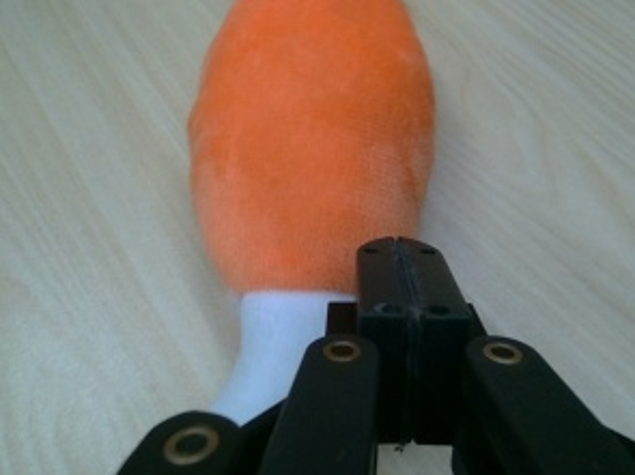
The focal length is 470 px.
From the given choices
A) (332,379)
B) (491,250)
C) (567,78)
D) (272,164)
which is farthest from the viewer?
(567,78)

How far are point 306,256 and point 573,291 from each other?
9.3 cm

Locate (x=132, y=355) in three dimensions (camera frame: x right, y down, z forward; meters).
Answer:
(-0.055, 0.036, 0.143)

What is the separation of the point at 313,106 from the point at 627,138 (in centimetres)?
12.4

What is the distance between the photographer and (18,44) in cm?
20.9

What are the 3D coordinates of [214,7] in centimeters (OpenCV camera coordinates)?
(-4.6, -10.3, 21.2)

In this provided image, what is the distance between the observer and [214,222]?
118 mm

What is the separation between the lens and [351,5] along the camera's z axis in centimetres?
13.8

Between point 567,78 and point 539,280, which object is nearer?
point 539,280

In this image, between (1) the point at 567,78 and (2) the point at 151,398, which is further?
(1) the point at 567,78

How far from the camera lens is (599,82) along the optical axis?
180 mm

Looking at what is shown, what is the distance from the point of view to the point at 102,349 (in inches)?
5.70

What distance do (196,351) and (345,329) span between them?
7.4cm

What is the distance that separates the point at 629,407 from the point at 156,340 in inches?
5.50

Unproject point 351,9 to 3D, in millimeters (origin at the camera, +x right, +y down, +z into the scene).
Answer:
(10, -67, 137)

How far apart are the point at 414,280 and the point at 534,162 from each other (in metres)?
0.11

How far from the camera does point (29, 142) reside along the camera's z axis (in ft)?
0.60

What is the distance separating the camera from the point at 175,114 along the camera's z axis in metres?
0.18

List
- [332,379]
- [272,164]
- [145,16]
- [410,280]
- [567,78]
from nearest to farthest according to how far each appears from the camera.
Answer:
[332,379] < [410,280] < [272,164] < [567,78] < [145,16]

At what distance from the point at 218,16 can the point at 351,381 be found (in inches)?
7.59

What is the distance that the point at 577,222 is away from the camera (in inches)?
6.03

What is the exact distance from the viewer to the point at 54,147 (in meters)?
0.18

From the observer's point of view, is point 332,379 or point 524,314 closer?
point 332,379
